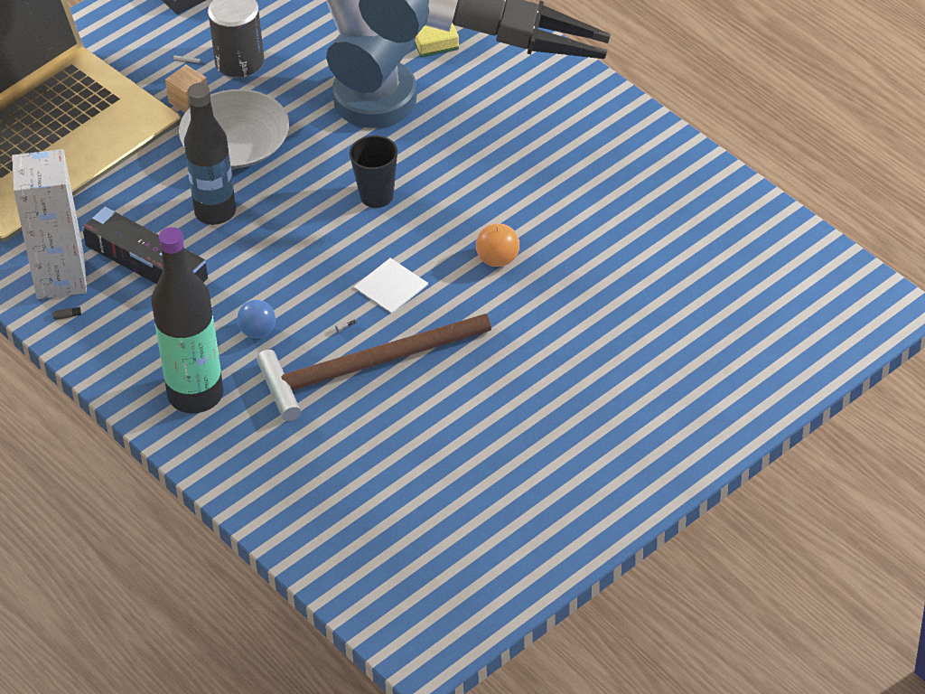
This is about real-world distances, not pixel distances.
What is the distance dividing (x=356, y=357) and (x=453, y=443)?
0.612 feet

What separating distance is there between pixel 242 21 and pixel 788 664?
4.185 feet

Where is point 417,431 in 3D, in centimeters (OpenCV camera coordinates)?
(-5.9, 11.2, 369.1)

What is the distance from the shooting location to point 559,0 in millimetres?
5305

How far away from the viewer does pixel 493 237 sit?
3848 mm

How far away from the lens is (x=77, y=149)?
13.295 feet

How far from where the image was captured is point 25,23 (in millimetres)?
4119

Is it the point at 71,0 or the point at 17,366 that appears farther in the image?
the point at 71,0

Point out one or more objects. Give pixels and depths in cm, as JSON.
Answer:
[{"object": "box", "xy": [49, 223], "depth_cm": 376.8}]

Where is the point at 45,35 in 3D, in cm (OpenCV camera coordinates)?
(-61.9, -46.2, 414.9)

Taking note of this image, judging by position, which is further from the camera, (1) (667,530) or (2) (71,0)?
(2) (71,0)

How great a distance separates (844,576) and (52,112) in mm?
1417

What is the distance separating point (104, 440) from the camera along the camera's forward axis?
15.131 feet

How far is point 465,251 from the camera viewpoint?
3.907m

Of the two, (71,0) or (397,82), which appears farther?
(71,0)

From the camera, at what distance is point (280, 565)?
11.648 ft

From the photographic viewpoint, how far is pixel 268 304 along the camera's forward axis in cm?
379.4

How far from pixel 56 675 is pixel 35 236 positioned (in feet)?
2.743
